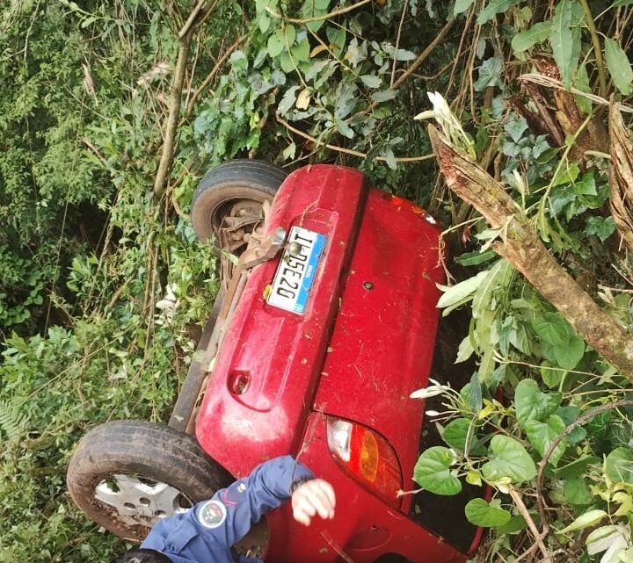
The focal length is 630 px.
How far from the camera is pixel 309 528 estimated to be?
2395 mm

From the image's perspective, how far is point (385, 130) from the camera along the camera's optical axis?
3.50 metres

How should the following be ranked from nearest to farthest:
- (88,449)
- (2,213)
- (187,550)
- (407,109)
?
(187,550)
(88,449)
(407,109)
(2,213)

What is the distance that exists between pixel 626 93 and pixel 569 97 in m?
0.27

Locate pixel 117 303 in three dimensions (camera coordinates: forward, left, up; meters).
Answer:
(4.74, 1.50, -0.17)

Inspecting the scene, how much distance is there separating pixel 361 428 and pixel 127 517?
1.44 metres

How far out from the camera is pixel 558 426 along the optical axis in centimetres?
187

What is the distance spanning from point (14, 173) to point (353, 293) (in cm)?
378

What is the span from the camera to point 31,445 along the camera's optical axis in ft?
12.6

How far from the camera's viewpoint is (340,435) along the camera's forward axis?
7.82ft

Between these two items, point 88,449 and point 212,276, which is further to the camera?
point 212,276

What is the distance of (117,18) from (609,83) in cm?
369

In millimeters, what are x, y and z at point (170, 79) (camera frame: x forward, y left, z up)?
(4375, 1009, 1403)

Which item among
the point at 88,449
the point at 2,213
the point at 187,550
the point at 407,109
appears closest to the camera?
the point at 187,550

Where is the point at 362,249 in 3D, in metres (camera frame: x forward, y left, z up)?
(2.75, -0.20, 0.14)

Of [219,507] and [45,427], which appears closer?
[219,507]

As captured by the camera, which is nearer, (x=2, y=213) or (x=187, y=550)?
(x=187, y=550)

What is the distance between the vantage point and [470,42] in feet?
10.1

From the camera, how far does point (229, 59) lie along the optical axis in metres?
3.72

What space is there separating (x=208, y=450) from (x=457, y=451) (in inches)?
38.4

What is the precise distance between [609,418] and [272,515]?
1.25 meters

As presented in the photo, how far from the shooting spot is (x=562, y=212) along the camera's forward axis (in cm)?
231

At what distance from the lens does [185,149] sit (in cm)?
417
